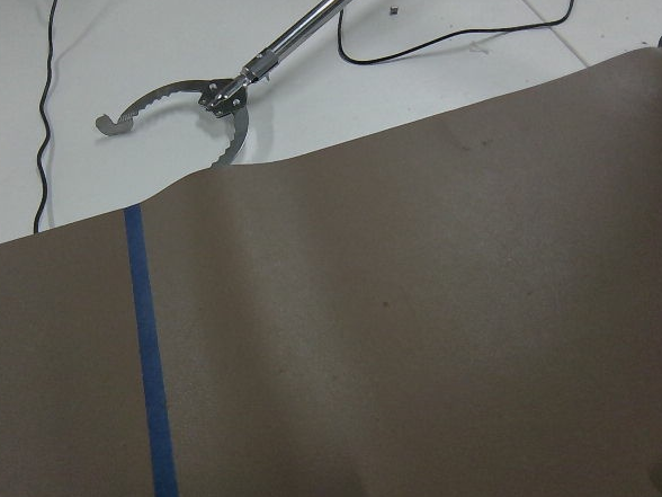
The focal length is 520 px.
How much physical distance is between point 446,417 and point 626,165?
183 millimetres

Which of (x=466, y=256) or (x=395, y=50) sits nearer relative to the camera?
(x=466, y=256)

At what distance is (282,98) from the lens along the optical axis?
520mm

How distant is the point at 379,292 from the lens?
0.270m

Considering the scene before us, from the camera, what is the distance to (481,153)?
12.46 inches

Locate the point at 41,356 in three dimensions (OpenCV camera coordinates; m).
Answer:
(-0.150, 0.056, 0.267)

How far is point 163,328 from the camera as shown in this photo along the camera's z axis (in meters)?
0.270

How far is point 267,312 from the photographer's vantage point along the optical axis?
26.9 cm

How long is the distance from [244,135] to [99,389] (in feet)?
0.923

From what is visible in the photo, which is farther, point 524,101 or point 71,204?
point 71,204

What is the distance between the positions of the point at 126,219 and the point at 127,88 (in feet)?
0.976

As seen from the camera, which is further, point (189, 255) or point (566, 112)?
point (566, 112)

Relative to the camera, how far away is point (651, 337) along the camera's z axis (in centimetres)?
24.3

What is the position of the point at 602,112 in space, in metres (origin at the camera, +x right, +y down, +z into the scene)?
(0.168, -0.084, 0.326)

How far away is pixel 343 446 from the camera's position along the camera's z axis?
0.751ft

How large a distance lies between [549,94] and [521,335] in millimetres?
173

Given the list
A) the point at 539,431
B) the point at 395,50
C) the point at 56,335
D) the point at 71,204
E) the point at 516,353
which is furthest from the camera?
the point at 395,50

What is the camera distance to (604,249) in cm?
27.2

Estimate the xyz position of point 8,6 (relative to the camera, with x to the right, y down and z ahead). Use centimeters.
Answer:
(-41.4, -31.1, 67.1)

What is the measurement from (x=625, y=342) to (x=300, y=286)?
0.158 m

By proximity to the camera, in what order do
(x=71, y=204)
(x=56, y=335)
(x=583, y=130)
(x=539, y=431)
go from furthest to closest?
1. (x=71, y=204)
2. (x=583, y=130)
3. (x=56, y=335)
4. (x=539, y=431)

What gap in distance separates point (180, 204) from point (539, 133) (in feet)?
0.726

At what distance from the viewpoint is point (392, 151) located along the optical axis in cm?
32.4
